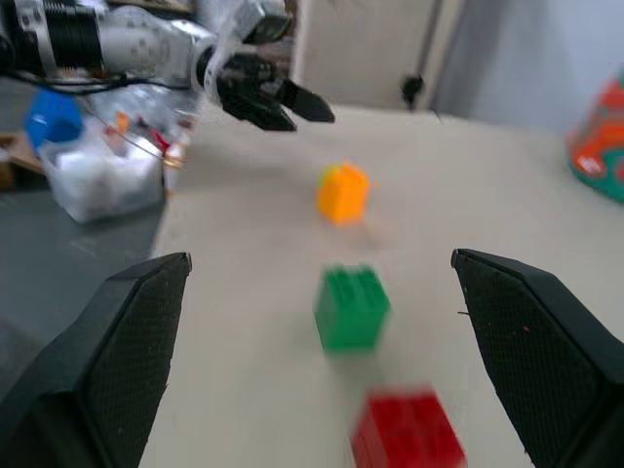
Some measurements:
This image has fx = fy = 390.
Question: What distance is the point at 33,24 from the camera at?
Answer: 0.311 m.

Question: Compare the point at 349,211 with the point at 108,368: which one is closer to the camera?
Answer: The point at 108,368.

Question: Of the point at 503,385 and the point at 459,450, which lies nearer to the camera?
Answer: The point at 503,385.

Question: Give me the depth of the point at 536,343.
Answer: 0.069 m.

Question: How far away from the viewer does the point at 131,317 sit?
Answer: 0.068 m.

